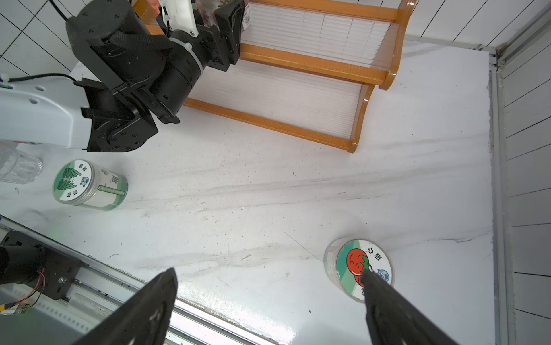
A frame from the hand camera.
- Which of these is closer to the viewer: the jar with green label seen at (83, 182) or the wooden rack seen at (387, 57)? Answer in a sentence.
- Between the jar with green label seen at (83, 182) and the wooden rack seen at (387, 57), the one that comes first in depth is the wooden rack.
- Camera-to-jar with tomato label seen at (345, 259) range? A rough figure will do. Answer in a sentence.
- From the viewpoint of this photo, the jar with tomato label seen at (345, 259) is 0.28 m away.
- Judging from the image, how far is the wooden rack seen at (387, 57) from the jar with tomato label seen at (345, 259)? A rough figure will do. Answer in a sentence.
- The Euclidean distance from the wooden rack seen at (387, 57) to the jar with tomato label seen at (345, 259) measures 0.30 m.
